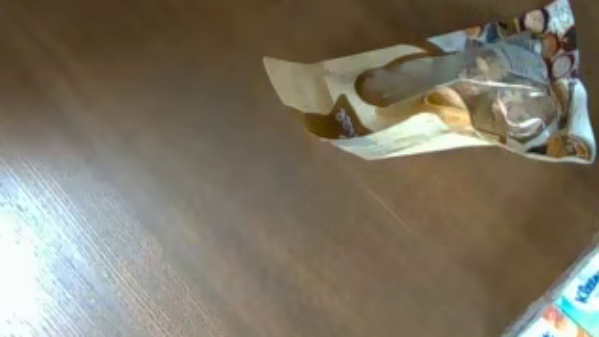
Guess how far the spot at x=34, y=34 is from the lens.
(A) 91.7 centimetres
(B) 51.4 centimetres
(B) 51.4 centimetres
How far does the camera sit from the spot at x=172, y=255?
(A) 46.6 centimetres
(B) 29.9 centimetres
(A) 46.6 centimetres
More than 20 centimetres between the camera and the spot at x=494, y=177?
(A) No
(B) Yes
(B) Yes
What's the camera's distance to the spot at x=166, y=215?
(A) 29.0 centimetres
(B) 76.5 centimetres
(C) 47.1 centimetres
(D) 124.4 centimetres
(C) 47.1 centimetres
